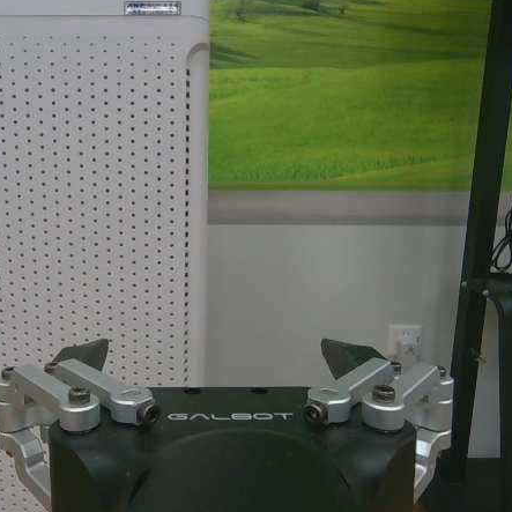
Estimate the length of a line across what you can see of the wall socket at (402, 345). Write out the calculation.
Physical span ≈ 7.7 cm
Endpoints: (388, 344), (420, 347)
Span in the image = √((420 − 388)² + (347 − 344)²) = 32 px
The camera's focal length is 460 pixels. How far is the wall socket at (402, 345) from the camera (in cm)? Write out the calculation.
Distance = focal length × physical span / span in the image = 460 × 7.7 / 32 = 110.7 cm
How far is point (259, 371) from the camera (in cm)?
119.6
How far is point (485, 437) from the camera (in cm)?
120.3
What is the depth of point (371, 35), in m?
1.04
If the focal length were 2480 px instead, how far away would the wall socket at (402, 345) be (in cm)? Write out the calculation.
Distance = focal length × physical span / span in the image = 2480 × 7.7 / 32 = 596.8 cm
